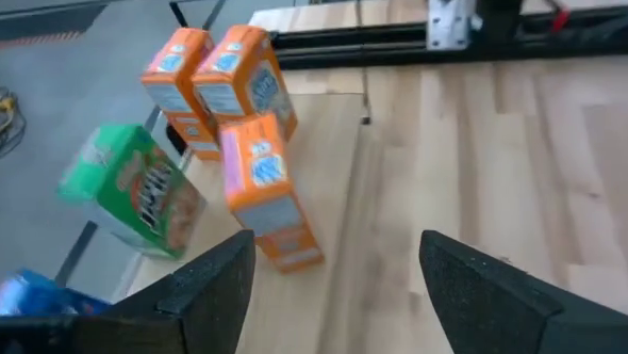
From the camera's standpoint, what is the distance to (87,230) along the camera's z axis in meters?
1.599

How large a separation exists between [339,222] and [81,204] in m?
0.212

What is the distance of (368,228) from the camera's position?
0.364 meters

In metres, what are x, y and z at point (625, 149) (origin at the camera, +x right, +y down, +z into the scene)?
(0.320, -0.028, 0.358)

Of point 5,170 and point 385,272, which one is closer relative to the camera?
point 385,272

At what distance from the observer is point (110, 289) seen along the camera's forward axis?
139.0 centimetres

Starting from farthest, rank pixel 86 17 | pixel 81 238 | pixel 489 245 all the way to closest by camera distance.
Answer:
pixel 86 17, pixel 81 238, pixel 489 245

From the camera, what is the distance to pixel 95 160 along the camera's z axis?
256mm

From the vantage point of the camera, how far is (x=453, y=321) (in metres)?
0.086

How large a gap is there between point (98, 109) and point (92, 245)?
102.2 centimetres

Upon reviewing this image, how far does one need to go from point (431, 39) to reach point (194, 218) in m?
0.389

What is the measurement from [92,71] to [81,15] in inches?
39.57

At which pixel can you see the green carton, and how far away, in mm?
[135,190], 276 mm

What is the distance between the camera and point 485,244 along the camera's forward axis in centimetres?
33.0

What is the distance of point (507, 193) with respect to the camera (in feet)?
1.166

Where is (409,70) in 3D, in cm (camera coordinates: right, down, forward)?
(13.3, -14.8, 48.8)

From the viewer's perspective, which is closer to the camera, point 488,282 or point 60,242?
point 488,282

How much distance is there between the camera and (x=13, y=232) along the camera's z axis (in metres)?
1.686
